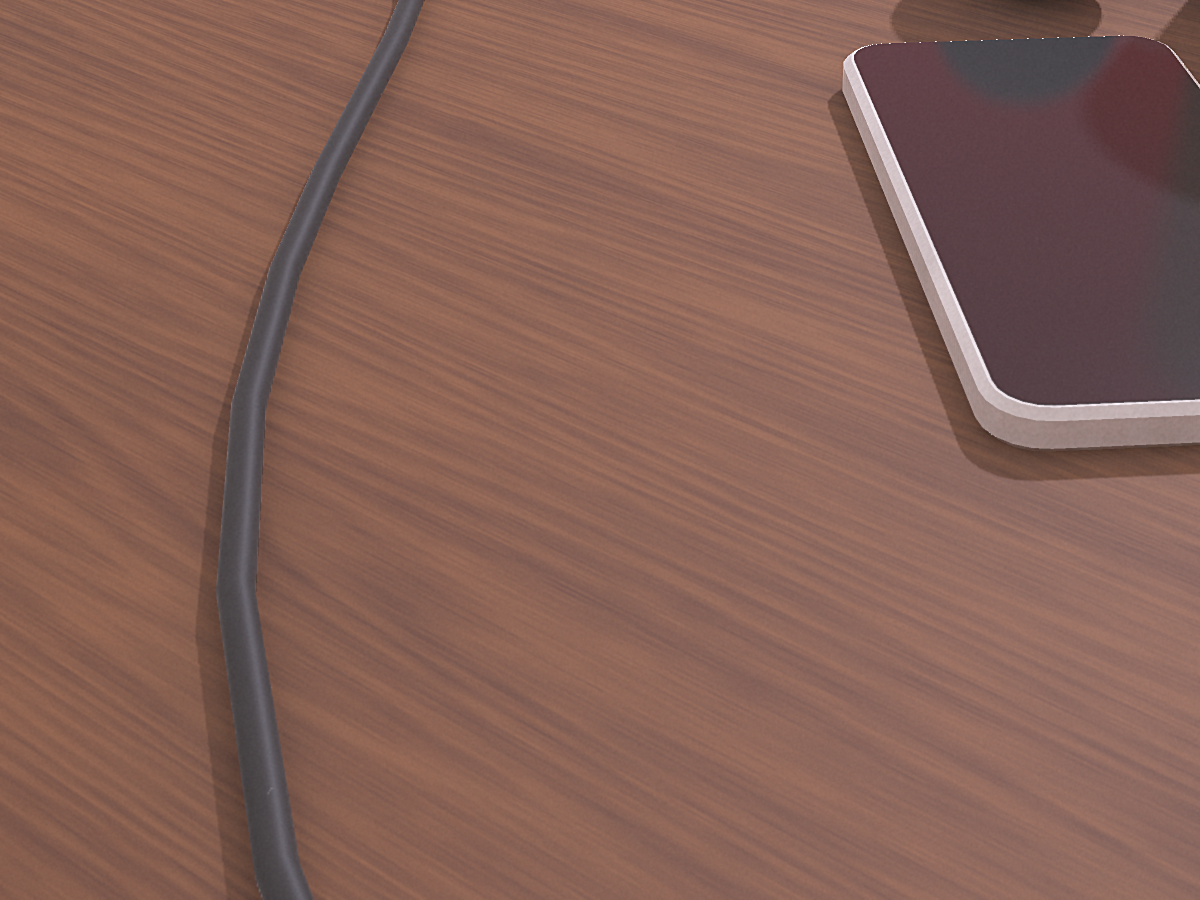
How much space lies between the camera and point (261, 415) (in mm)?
320

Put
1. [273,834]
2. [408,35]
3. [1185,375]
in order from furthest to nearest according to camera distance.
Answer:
1. [408,35]
2. [1185,375]
3. [273,834]

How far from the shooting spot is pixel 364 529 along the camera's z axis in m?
0.30

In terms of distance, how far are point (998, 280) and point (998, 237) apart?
15mm

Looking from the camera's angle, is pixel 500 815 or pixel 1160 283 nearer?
pixel 500 815

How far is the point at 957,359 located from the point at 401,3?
18.0 centimetres

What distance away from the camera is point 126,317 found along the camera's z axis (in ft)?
1.16

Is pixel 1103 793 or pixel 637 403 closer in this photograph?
pixel 1103 793

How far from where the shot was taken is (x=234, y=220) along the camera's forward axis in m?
0.38

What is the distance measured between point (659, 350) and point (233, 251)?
0.08 m

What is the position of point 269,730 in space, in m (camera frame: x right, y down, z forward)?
(-0.041, 0.035, 0.258)

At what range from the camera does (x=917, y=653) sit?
278mm

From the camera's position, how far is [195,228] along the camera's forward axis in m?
0.38

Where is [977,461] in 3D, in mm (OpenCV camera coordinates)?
(57, 2, 316)

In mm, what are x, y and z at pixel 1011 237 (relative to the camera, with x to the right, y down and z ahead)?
(71, -37, 359)

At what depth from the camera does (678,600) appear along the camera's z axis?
288mm

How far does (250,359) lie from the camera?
0.33 m

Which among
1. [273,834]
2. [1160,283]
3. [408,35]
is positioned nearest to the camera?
[273,834]

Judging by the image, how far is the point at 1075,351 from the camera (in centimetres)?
32.7

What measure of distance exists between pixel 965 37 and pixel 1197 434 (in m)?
0.16

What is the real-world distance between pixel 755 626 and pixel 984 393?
0.203 ft

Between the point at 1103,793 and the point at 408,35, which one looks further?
the point at 408,35

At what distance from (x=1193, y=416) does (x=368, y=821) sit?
143mm
